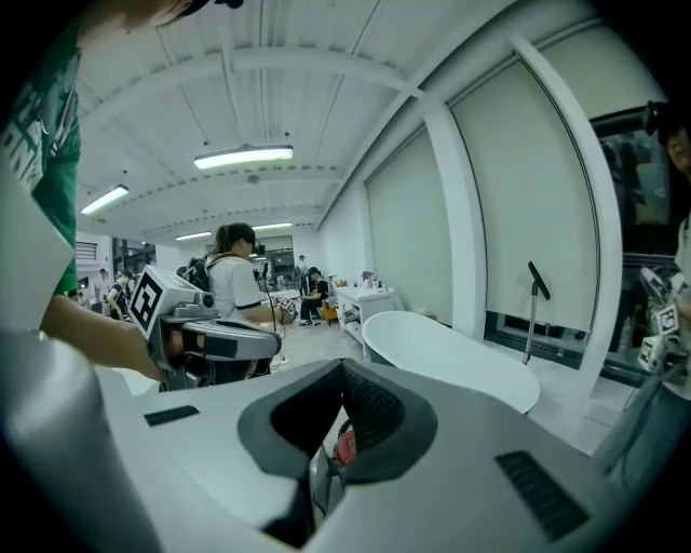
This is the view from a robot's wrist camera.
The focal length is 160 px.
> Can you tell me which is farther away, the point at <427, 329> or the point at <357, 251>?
point at <357, 251>
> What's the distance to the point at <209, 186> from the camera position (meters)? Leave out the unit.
1.96
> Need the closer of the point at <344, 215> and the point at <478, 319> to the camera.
point at <478, 319>
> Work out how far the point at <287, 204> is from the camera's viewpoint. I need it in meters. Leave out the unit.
3.92
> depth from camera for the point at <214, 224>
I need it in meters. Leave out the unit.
3.62
